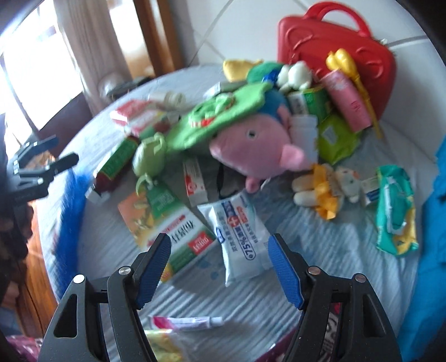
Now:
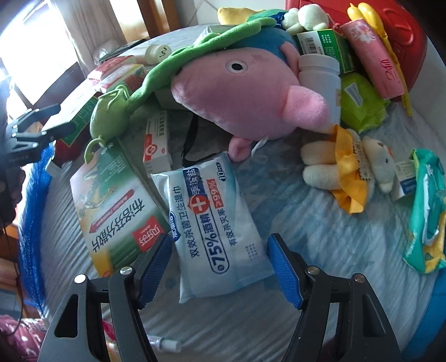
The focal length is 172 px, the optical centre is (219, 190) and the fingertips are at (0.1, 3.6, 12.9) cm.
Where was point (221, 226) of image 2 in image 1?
[248, 233]
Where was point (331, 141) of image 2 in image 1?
[311, 174]
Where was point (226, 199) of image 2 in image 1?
[249, 217]
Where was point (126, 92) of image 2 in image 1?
[164, 140]
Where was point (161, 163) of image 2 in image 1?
[202, 197]
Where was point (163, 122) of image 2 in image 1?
[196, 165]
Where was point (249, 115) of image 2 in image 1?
[260, 165]
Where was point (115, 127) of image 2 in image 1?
[157, 167]
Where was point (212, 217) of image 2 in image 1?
[242, 228]
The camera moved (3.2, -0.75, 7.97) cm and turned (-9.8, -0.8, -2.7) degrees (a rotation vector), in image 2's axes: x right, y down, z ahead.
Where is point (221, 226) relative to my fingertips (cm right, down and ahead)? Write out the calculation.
In image 1: (248, 233)
Lens distortion: small
With the camera's turn undone = (248, 233) rotated by (9.8, 0.8, 2.7) degrees = (248, 204)
Disparity in x = 248 - 221 = 27 px
Pixels from centre = 248 - 219 = 29 px
Depth = (focal length * move right - pixels from centre * move ahead) / disparity = (172 * 3.2 - 29 * 7.97) / 27 = (550.4 - 231.13) / 27 = 319.27 / 27 = 11.8 cm
Right of the camera = (x - centre x) * depth / focal length = (221 - 219) * 11.8 / 172 = 0.1 cm
Down from the camera = (y - centre y) * depth / focal length = (226 - 190) * 11.8 / 172 = 2.5 cm
From the fingertips = (right, down, depth) - fingertips = (0.1, 2.5, 11.8) - (0.1, 3.6, 12.9) = (0.0, -1.1, -1.1) cm
Between the fingers? maybe
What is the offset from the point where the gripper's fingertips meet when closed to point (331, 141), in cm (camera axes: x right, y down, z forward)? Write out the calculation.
In image 1: (311, 174)
Lens distortion: too large to triangulate
Depth: about 12.4 cm
Right of the camera: about 9.9 cm
Down from the camera: about -4.3 cm
From the fingertips = (right, down, depth) - fingertips = (9.9, -4.3, 12.4) - (0.1, 3.6, 12.9) = (9.8, -7.9, -0.5) cm
Between the fingers? no
